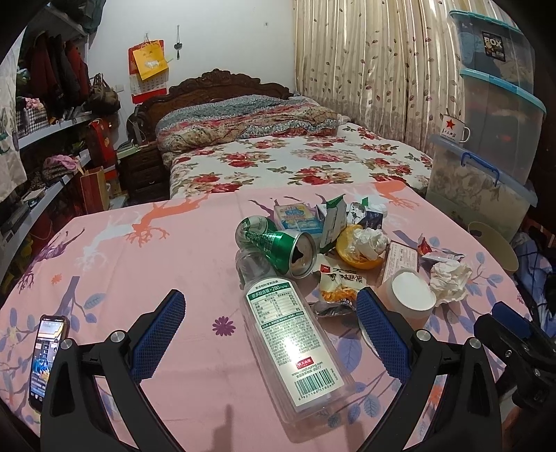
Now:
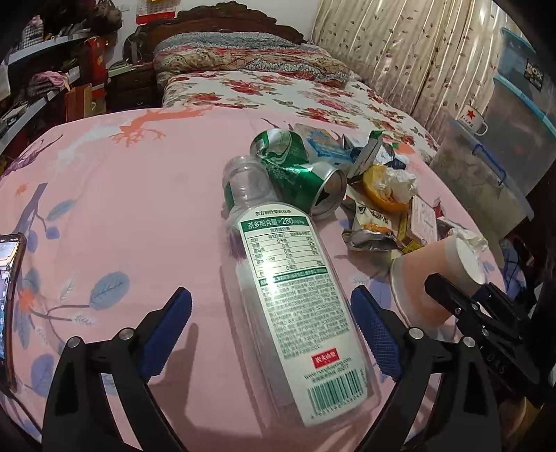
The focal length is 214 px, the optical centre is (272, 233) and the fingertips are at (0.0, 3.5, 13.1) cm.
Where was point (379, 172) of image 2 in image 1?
[351, 234]
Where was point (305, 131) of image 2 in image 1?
[281, 212]
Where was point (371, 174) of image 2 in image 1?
[345, 237]
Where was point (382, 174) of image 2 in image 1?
[352, 236]
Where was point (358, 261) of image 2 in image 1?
[328, 324]
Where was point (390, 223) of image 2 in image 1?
[364, 281]
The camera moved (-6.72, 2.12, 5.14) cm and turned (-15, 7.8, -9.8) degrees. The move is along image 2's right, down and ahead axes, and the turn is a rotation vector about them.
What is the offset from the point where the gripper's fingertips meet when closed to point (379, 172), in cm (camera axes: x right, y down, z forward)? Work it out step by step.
In image 1: (351, 234)
Lens distortion: too large to triangulate
Depth by eye ≈ 25.2 cm
Right of the camera ≈ 14.2 cm
Down from the camera ≈ -8.1 cm
Offset = (right, down, depth) - fingertips = (14.2, -8.1, 25.2) - (0.0, 3.5, 13.1) = (14.2, -11.6, 12.1) cm
Between the fingers? no
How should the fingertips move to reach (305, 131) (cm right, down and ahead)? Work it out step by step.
In image 1: (281, 212)
Lens distortion: too large to triangulate
Depth by eye ≈ 28.3 cm
Right of the camera ≈ 4.8 cm
Down from the camera ≈ -14.9 cm
Offset = (right, down, depth) - fingertips = (4.8, -14.9, 28.3) - (0.0, 3.5, 13.1) = (4.8, -18.4, 15.2) cm
Between the fingers? no
